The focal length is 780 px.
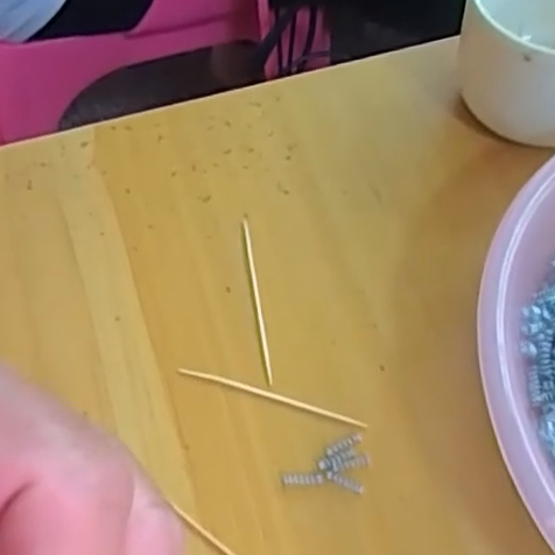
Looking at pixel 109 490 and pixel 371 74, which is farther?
pixel 371 74

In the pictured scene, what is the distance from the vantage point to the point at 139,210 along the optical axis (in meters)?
0.283

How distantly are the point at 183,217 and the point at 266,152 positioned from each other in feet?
0.133

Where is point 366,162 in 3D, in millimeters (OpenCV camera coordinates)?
(32, -41, 289)

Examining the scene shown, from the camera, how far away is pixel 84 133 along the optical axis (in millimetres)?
298

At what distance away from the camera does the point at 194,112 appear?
307 mm

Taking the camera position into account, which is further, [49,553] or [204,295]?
[204,295]

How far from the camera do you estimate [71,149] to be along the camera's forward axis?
0.296 m

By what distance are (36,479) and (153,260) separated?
0.558 feet

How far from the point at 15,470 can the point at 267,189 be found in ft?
0.626

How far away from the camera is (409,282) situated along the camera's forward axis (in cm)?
26.0

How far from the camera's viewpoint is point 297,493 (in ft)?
0.725

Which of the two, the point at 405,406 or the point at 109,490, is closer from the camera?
the point at 109,490

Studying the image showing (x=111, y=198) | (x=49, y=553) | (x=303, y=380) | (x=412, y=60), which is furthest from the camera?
(x=412, y=60)

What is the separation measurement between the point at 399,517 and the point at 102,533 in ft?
0.424

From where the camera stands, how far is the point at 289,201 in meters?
0.281

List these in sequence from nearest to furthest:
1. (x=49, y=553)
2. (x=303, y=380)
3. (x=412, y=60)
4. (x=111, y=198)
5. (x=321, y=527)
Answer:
(x=49, y=553)
(x=321, y=527)
(x=303, y=380)
(x=111, y=198)
(x=412, y=60)

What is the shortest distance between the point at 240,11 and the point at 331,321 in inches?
18.70

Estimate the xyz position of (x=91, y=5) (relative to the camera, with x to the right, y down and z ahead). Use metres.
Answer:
(-0.149, -0.216, 0.640)

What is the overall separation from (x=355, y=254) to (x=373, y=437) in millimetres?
68

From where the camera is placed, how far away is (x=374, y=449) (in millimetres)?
228

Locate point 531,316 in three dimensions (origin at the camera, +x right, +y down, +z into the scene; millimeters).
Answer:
(71, 11, 219)

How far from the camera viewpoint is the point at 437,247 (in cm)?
27.1
